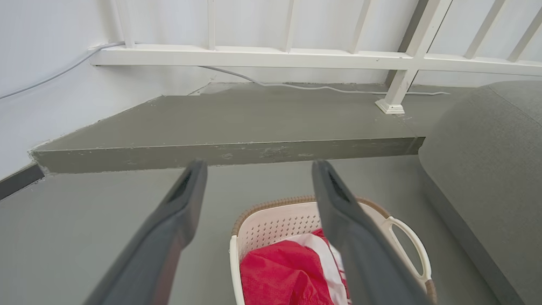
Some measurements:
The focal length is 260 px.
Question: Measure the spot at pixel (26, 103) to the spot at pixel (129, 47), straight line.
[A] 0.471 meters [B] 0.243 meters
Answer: B

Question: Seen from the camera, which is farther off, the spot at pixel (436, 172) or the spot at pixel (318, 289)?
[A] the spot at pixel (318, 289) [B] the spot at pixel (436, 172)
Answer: B

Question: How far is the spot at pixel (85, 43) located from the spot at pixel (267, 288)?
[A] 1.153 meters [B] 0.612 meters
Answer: B

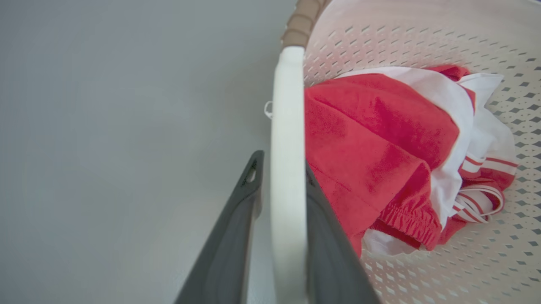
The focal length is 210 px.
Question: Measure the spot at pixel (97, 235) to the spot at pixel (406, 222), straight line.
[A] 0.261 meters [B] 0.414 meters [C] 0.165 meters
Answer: A

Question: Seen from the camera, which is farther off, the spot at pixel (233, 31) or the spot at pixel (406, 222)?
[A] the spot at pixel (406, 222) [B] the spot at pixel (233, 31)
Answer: B

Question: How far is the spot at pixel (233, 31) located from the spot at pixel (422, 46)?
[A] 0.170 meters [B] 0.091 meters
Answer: A

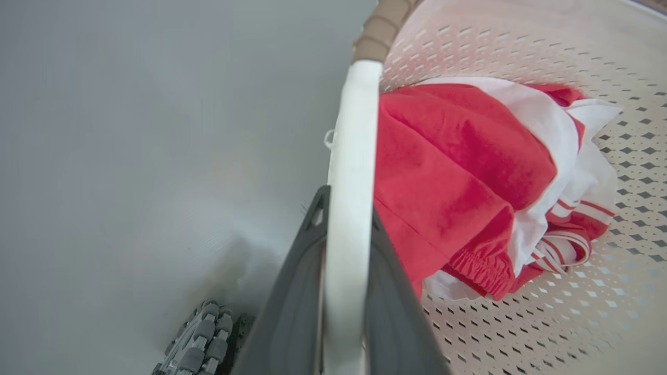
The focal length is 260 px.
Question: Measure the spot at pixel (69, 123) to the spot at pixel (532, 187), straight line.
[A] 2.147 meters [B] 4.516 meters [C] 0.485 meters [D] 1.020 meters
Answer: C

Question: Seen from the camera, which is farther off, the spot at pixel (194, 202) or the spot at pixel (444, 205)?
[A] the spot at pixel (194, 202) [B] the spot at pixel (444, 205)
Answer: A

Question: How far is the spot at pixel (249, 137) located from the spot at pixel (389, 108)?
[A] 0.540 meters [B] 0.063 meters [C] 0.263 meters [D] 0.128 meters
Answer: C

